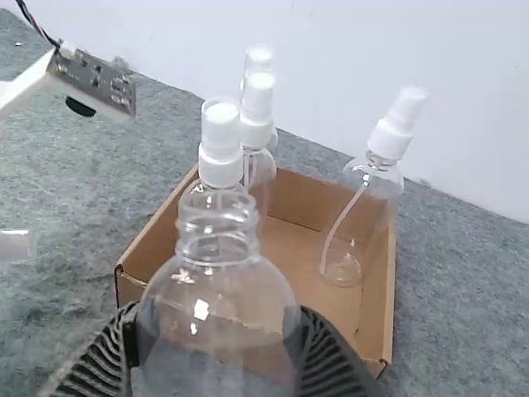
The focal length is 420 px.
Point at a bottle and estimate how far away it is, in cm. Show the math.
Position in the image: (371, 178)
Edge pixels: (333, 282), (409, 87)
Size in pixels = sqrt((409 - 333)^2 + (282 - 87)^2) = 209 px
True size: about 15.0 cm
Distance from the camera = focal length * true size / size in pixels = 420 * 15.0 / 209 = 30.1 cm
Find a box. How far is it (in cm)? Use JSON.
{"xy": [361, 310], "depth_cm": 30.3}
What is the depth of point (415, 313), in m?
0.32
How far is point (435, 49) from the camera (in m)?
0.39
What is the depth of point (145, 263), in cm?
28.6
